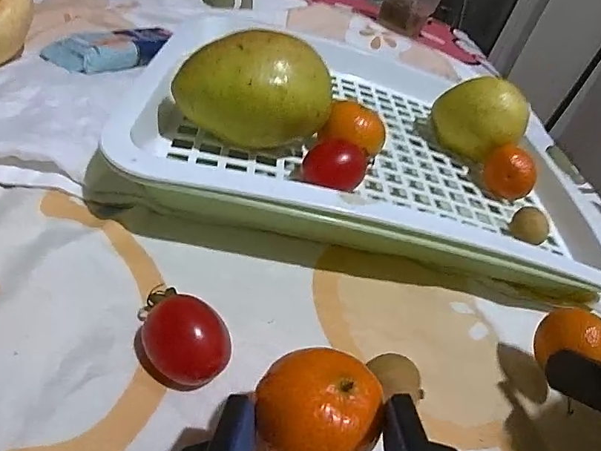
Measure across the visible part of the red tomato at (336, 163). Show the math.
Physical span: about 3.1 cm
Edge pixels: (305, 156), (365, 171)
Span in pixels = sqrt((365 - 305)^2 + (171 - 156)^2) = 62 px
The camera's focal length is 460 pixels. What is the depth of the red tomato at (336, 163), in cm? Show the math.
Depth = focal length * physical span / span in pixels = 460 * 3.1 / 62 = 23.0 cm
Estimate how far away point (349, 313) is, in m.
0.205
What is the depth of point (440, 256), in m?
0.227
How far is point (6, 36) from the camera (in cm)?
23.3
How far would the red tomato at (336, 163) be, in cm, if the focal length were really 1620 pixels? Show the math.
Depth = focal length * physical span / span in pixels = 1620 * 3.1 / 62 = 81.0 cm
